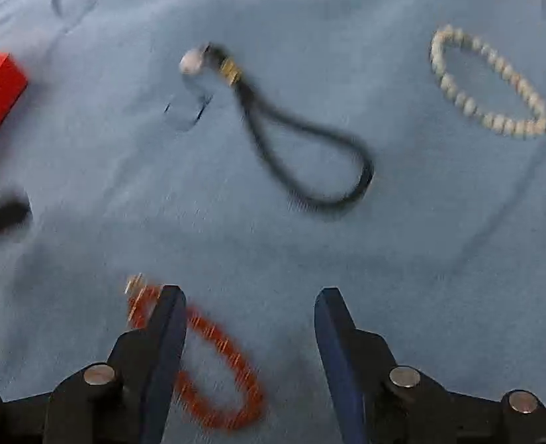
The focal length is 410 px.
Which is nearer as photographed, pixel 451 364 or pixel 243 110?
pixel 451 364

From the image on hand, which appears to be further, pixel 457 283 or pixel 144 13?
pixel 144 13

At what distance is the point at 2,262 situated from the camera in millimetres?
200

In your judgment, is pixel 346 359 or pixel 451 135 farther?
pixel 451 135

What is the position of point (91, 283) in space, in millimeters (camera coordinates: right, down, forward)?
(-87, 31, 182)

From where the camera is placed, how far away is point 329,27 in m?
0.213

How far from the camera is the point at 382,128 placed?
0.182 metres

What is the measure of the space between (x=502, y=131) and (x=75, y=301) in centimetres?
22.0

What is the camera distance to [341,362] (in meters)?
0.090

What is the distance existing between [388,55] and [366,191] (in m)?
0.079

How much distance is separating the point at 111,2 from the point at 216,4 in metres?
0.116

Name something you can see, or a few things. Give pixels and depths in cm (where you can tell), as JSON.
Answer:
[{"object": "red bead bracelet", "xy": [219, 370]}, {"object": "blue cloth", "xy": [487, 251], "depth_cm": 14.9}]

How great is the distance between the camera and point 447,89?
18.0cm

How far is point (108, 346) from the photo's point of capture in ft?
0.545

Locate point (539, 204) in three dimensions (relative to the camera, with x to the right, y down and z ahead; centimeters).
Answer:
(11.6, -0.5, 15.0)

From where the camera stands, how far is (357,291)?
156 mm

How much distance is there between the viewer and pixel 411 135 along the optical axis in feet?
0.581

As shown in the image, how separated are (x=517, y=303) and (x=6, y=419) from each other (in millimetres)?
167
